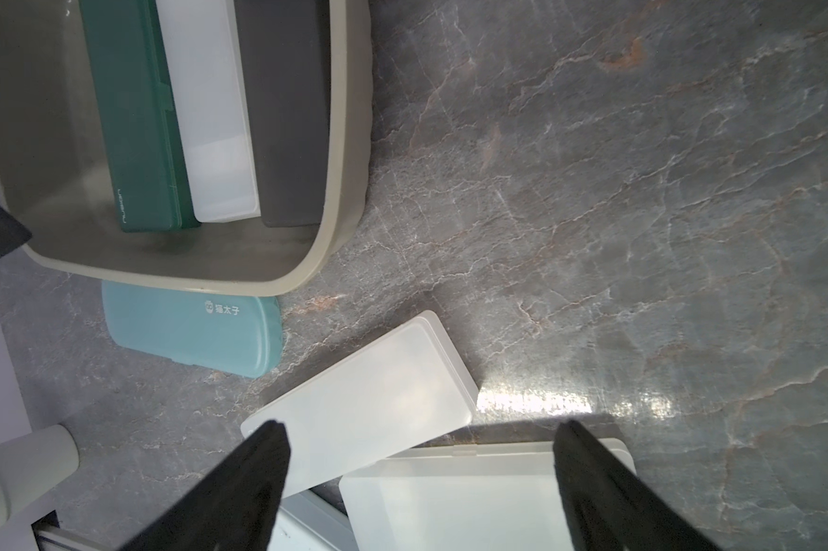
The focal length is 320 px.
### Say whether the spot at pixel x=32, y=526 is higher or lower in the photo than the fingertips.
lower

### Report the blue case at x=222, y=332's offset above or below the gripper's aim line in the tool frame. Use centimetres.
8.0 down

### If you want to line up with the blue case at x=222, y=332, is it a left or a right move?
left

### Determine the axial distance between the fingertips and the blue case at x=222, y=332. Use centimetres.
14.8

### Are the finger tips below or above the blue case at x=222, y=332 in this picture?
below

